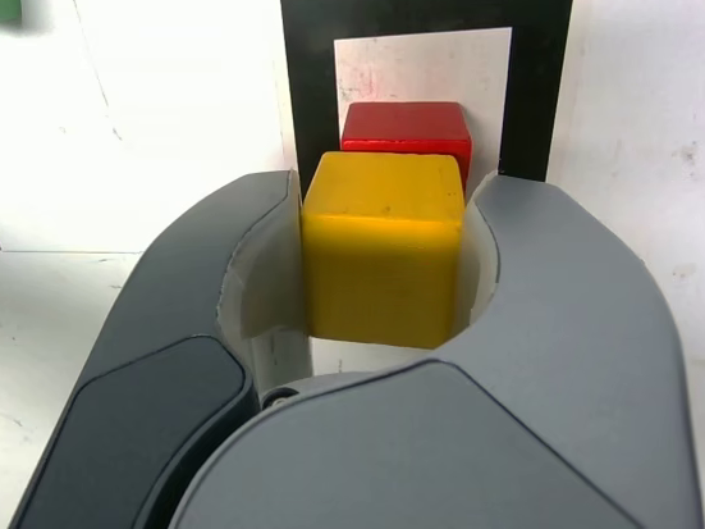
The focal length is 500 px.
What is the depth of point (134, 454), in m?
0.061
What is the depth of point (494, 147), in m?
0.191
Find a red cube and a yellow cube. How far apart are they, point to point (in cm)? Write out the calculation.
Red cube: pixel (406, 124), depth ≈ 16.6 cm
Yellow cube: pixel (381, 242), depth ≈ 11.5 cm
Gap in the image plane ≈ 4.1 cm
Depth gap = 16.6 - 11.5 = 5.1 cm
Straight-line distance = sqrt(gap in the image plane^2 + depth gap^2) = sqrt(4.1^2 + 5.1^2) = 6.5 cm
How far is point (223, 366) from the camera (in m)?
0.070
